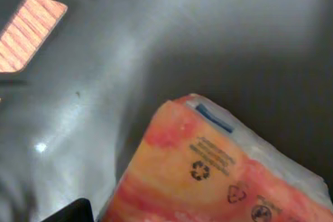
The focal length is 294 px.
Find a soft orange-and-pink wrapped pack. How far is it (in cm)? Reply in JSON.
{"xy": [218, 202], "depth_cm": 6.8}
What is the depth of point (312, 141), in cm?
9.0
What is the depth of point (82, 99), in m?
0.099
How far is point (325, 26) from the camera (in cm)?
8.2
